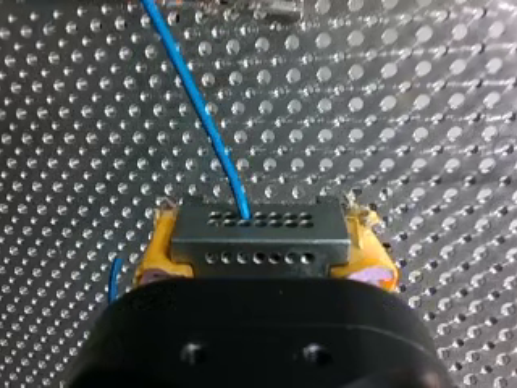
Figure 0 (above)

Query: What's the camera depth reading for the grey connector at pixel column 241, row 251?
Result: 11.6 centimetres.
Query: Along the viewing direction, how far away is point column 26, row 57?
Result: 37.4 centimetres.
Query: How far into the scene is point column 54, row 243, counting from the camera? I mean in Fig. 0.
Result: 41.7 centimetres.
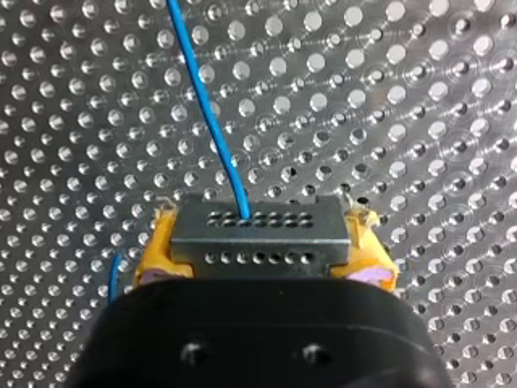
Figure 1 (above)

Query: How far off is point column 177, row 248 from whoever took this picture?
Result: 11.6 centimetres.
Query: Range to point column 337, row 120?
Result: 26.2 centimetres.
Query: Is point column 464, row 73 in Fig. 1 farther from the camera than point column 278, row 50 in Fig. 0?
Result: Nope.
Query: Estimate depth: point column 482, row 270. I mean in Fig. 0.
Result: 32.3 centimetres.
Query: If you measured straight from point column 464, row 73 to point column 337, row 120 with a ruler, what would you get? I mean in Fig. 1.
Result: 6.6 centimetres.
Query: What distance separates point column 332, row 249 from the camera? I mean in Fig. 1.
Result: 11.5 centimetres.
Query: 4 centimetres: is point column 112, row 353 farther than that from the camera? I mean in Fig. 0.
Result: Yep.
